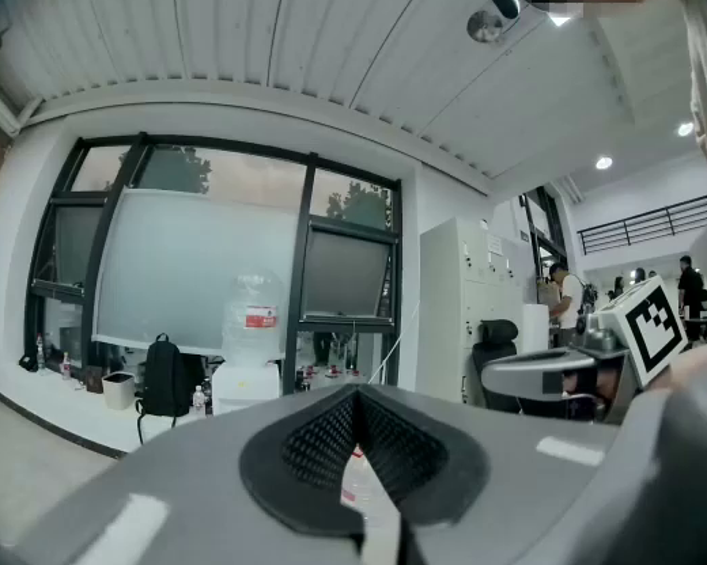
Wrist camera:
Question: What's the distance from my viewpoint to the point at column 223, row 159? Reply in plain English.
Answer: The camera is 5.0 ft from the point at column 223, row 159.

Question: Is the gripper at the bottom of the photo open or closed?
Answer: Partly open

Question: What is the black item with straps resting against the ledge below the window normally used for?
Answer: Carrying personal belongings

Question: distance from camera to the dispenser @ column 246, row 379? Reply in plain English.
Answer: Approximately 2.6 ft.

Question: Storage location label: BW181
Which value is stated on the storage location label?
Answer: The storage location label states BW181.

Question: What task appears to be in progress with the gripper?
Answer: Handling a clear plastic bottle

